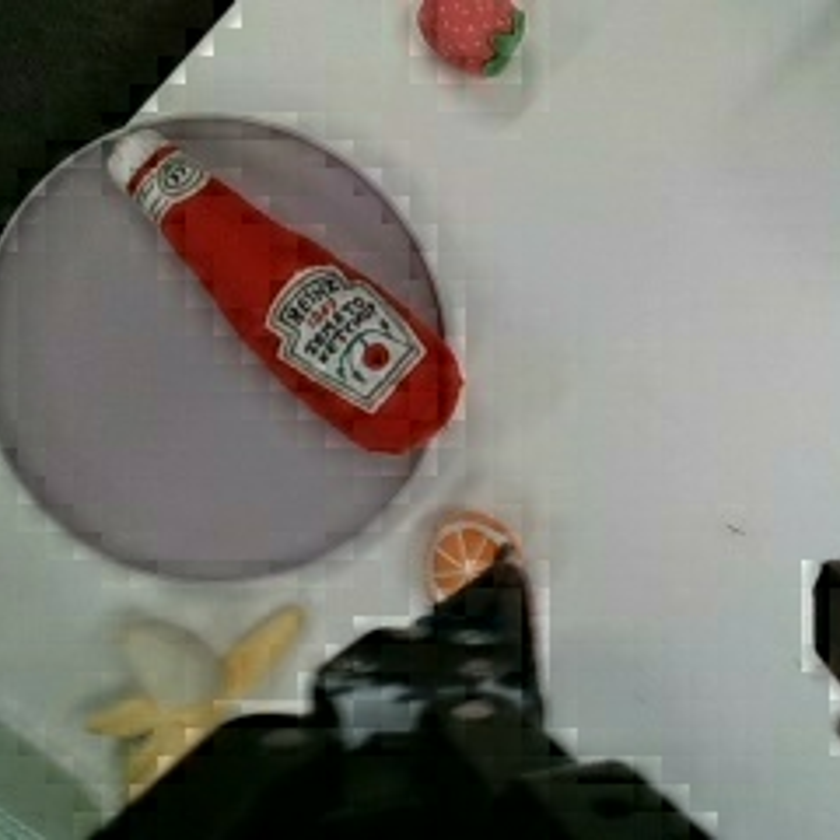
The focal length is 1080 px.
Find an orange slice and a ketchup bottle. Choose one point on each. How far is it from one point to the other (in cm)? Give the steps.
Orange slice: at (467, 547), depth ≈ 59.2 cm
Ketchup bottle: at (295, 316), depth ≈ 53.9 cm
Gap in the image plane ≈ 14.9 cm
Depth gap = 59.2 - 53.9 = 5.3 cm
Distance = √(gap in the image plane² + depth gap²) = √(14.9² + 5.3²) = 15.8 cm
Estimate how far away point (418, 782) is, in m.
0.104
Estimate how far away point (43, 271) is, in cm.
57.5
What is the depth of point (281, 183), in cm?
58.9
